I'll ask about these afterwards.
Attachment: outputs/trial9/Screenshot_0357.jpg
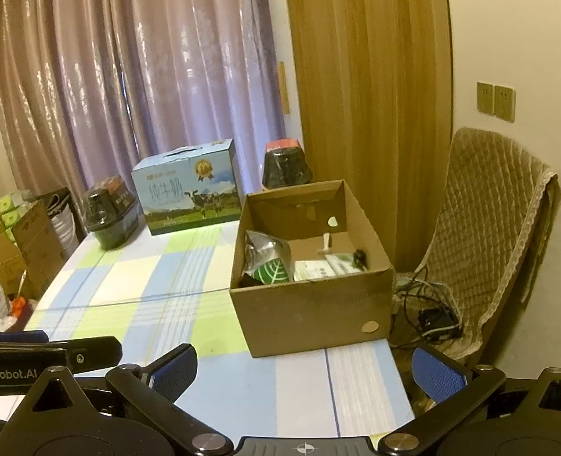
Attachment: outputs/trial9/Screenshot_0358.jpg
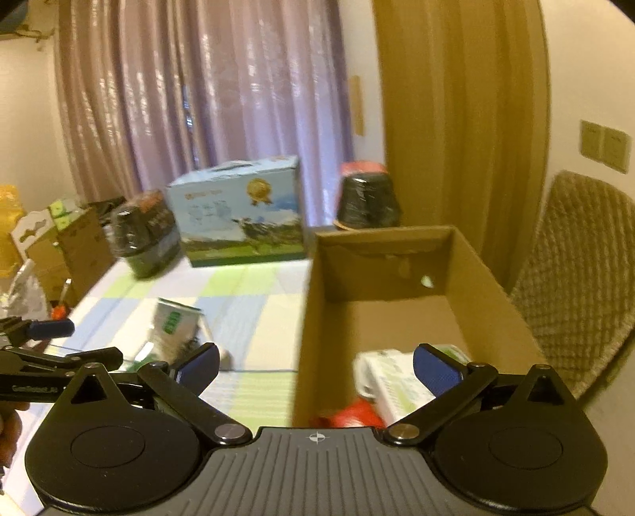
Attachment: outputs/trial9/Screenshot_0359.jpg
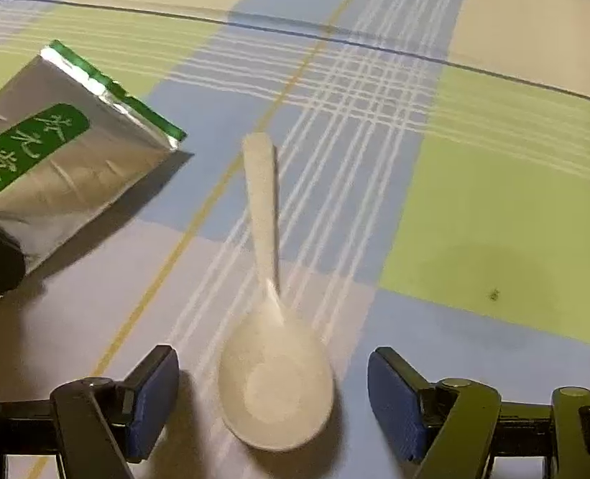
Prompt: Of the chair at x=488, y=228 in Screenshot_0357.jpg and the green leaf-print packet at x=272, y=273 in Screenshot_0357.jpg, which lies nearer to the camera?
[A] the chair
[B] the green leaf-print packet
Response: B

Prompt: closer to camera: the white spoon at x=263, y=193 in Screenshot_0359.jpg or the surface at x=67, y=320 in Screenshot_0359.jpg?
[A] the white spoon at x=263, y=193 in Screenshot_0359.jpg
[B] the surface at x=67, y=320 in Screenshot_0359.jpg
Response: B

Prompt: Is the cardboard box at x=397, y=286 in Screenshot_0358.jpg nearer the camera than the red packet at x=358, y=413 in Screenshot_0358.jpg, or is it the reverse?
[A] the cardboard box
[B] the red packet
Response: B

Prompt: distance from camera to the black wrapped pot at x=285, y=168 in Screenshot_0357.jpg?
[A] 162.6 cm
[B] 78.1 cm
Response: B

